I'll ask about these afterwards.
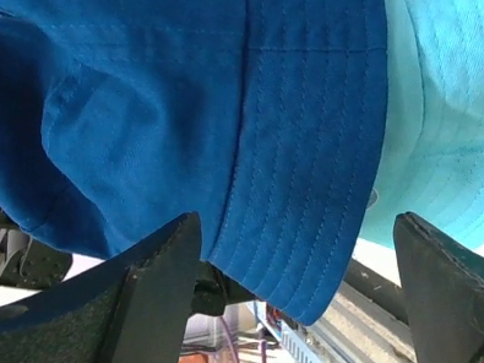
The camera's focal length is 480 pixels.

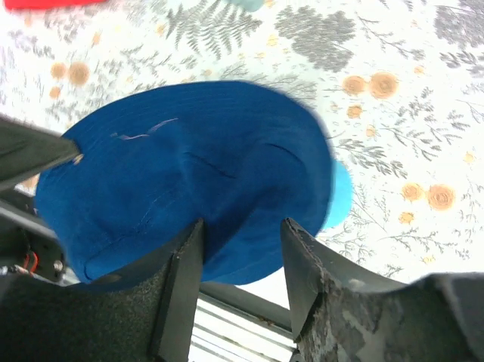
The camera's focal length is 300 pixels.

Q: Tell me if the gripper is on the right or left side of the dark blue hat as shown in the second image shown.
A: right
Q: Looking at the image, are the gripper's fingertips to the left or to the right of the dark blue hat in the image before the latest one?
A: right
